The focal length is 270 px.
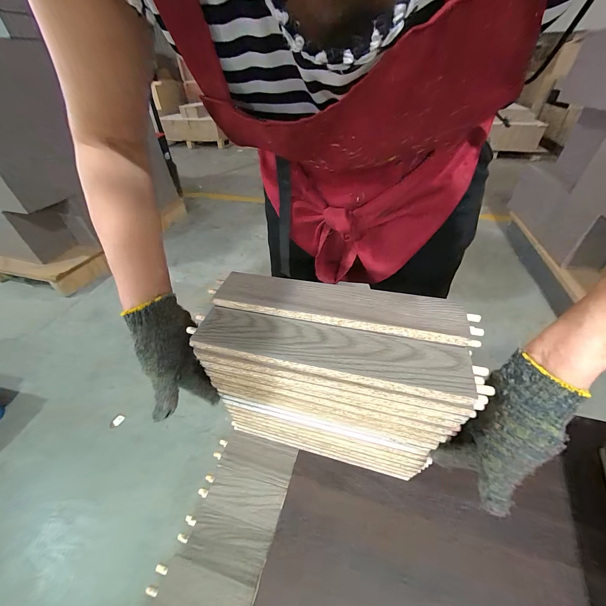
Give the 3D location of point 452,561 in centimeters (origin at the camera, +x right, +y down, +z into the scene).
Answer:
(19.5, 33.8, 35.4)

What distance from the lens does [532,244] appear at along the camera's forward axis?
158.1 centimetres

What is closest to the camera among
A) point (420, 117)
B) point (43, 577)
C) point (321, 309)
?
point (420, 117)

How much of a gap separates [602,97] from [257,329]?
1969 millimetres

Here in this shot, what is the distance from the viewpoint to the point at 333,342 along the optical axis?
287 mm

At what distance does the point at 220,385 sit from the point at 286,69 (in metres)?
0.343

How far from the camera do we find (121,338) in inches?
64.68

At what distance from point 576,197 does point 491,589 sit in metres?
1.645

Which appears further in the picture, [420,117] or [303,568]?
[303,568]

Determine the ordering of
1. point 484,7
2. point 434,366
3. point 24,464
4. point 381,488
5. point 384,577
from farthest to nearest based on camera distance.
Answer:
point 24,464 > point 381,488 > point 384,577 > point 434,366 > point 484,7

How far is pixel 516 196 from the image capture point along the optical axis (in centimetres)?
177.7

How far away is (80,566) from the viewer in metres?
0.792

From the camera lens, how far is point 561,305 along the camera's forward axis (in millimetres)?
1299

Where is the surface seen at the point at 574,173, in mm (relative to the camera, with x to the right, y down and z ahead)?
(1332, -637, 1326)

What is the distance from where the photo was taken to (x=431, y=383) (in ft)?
0.817

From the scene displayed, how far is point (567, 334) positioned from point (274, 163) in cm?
41.0

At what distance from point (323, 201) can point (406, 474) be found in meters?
0.434

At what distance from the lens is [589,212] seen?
120.2 centimetres

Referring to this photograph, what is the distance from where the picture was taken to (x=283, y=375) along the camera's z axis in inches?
11.35

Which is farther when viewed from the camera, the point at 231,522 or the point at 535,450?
the point at 231,522

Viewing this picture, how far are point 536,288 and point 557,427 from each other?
5.292 ft

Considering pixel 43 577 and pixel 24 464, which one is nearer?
pixel 43 577

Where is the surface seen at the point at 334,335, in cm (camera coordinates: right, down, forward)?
(3.4, 3.5, 29.3)
